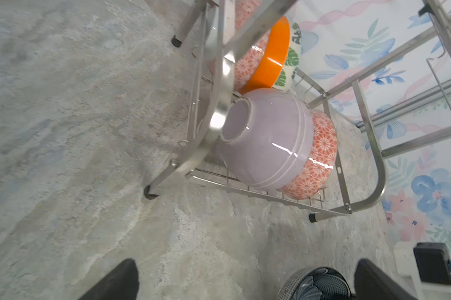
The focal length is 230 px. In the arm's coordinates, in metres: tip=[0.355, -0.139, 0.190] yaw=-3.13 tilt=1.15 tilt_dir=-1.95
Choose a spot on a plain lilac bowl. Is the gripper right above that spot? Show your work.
Plain lilac bowl: pixel (268, 128)
Going straight down, the gripper lands at: (122, 282)
Gap right in the picture ≈ 0.063 m
Gap up in the picture ≈ 0.117 m
Picture right, in the arm's axes = (cos(yaw), sin(yaw)) = (cos(-3.13), sin(-3.13)) = (-1.000, -0.012)
Picture up, in the arm's axes = (-sin(yaw), cos(yaw)) = (0.012, -1.000)
Move = gap right × picture right + gap up × picture up = 0.063 × (-1.000, -0.012) + 0.117 × (0.012, -1.000) = (-0.062, -0.118) m
New position = tip + move = (0.355, -0.139) + (-0.062, -0.118) = (0.293, -0.257) m
Length of the move = √((-0.062)² + (-0.118)²) = 0.133 m
Lined up (within 0.02 m)? 0.133 ≥ 0.02, so no
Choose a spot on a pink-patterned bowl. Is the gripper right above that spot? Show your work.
Pink-patterned bowl: pixel (311, 180)
Going straight down, the gripper lands at: (122, 282)
Gap right in the picture ≈ 0.147 m
Gap up in the picture ≈ 0.094 m
Picture right, in the arm's axes = (cos(yaw), sin(yaw)) = (cos(-3.13), sin(-3.13)) = (-1.000, -0.012)
Picture up, in the arm's axes = (-sin(yaw), cos(yaw)) = (0.012, -1.000)
Move = gap right × picture right + gap up × picture up = 0.147 × (-1.000, -0.012) + 0.094 × (0.012, -1.000) = (-0.146, -0.096) m
New position = tip + move = (0.355, -0.139) + (-0.146, -0.096) = (0.209, -0.235) m
Length of the move = √((-0.146)² + (-0.096)²) = 0.175 m
Lined up (within 0.02 m)? 0.175 ≥ 0.02, so no
